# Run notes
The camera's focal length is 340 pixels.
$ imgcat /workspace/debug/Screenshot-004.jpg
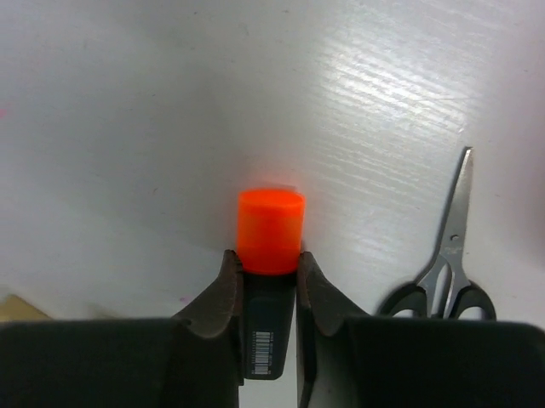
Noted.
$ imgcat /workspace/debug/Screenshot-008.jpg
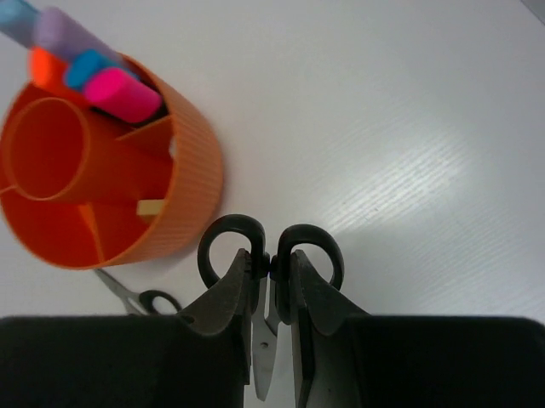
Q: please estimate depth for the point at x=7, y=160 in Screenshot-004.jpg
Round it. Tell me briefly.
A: Somewhere near 0.13 m.
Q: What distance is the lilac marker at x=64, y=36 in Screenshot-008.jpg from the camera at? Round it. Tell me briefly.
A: 0.17 m.
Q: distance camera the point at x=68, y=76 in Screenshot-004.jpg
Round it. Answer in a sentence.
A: It's roughly 0.12 m from the lens.
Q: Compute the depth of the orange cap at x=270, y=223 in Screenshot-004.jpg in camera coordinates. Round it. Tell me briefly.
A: About 0.13 m from the camera.
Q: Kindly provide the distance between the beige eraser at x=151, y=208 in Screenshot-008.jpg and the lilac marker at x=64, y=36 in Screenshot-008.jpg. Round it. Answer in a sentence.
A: I'd say 0.12 m.
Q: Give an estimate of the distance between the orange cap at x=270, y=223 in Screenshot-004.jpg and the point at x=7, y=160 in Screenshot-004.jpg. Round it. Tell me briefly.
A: Roughly 0.11 m.
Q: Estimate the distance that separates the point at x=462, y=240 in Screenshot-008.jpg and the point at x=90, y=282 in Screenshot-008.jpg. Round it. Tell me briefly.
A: Approximately 0.33 m.
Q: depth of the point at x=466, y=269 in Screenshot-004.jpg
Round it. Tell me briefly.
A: Approximately 0.15 m.
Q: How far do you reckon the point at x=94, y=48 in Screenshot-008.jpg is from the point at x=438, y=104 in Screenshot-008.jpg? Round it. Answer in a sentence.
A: It comes to 0.24 m.
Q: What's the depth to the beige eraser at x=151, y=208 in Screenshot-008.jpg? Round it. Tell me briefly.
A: 0.24 m.
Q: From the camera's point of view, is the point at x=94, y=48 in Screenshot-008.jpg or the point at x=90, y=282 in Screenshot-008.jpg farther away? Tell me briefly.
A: Probably the point at x=90, y=282 in Screenshot-008.jpg.
